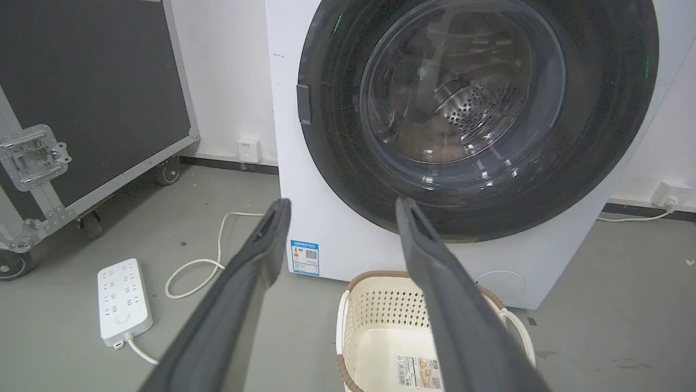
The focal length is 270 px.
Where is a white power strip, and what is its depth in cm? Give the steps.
Position in the image: (124, 306)
Edges: (99, 309), (147, 298)
Size in the image = sqrt((147 - 99)**2 + (309 - 298)**2) = 49 px
Real size ~ 10.6 cm
Distance from the camera = focal length * real size / size in the image = 270 * 10.6 / 49 = 58.4 cm
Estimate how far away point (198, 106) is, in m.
1.143
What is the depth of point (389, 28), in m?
0.393
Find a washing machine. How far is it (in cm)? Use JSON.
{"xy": [470, 105], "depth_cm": 44.9}
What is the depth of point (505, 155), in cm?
47.3
